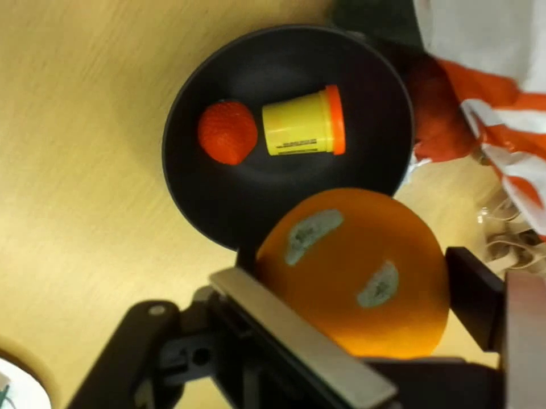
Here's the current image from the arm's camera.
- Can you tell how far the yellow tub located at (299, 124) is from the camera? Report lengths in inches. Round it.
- 12 inches.
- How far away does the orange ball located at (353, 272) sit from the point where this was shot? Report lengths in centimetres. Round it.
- 14 centimetres.
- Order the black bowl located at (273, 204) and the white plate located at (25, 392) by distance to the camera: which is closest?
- The black bowl.
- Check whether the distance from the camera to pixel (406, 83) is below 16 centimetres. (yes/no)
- No.
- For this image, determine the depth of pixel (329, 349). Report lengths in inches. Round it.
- 3 inches.
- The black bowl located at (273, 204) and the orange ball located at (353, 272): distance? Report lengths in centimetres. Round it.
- 21 centimetres.
